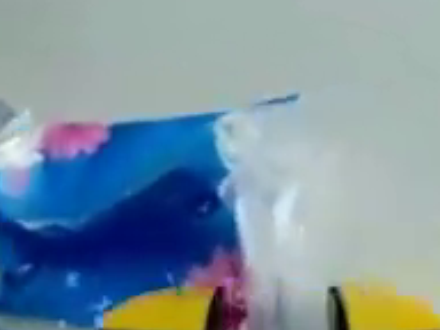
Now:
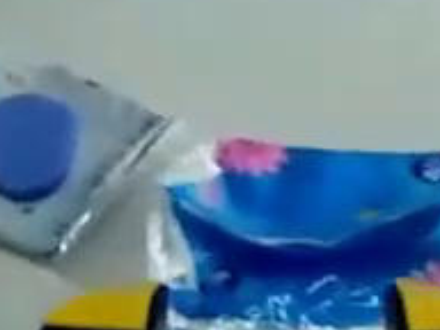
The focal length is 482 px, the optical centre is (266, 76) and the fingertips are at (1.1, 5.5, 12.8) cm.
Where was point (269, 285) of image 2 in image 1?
[57, 273]
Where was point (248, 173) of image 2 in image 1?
[63, 157]
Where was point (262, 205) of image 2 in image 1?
[64, 189]
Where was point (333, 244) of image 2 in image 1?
[83, 221]
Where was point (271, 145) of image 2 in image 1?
[96, 124]
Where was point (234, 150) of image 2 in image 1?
[56, 135]
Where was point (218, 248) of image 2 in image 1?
[13, 238]
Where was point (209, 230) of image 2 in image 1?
[0, 218]
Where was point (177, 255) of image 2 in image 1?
out of view
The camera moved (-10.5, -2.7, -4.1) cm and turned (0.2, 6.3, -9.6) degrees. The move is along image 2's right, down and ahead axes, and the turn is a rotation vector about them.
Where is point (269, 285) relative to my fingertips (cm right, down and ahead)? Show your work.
Match in image 1: (57, 273)
Lens distortion: too large to triangulate
Depth by eye ≈ 18.2 cm
Right of the camera ≈ 0.1 cm
Down from the camera ≈ 8.5 cm
Offset = (right, down, depth) - fingertips = (0.1, 8.5, 18.2) - (1.1, 5.5, 12.8) = (-1.0, 3.0, 5.4) cm
Between the fingers? no
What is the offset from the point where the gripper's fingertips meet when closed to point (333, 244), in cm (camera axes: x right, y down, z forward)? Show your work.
Match in image 1: (83, 221)
Lens distortion: noticeable, but triangulation still works here
With the camera's turn undone = (83, 221) rotated by (-0.2, -6.3, 9.6) degrees = (-4, 192)
Disparity in x = -4 - 333 = -337 px
Pixels from centre = -4 - 266 = -270 px
Depth = (focal length * move right - pixels from centre * move ahead) / disparity = (482 * (-10.5) - (-270) * (-4.1)) / (-337) = (-5061 - 1107) / (-337) = -6168 / (-337) = 18.3 cm
Right of the camera ≈ 2.7 cm
Down from the camera ≈ 6.7 cm
Offset = (right, down, depth) - fingertips = (2.7, 6.7, 18.3) - (1.1, 5.5, 12.8) = (1.6, 1.2, 5.5) cm
Between the fingers? no
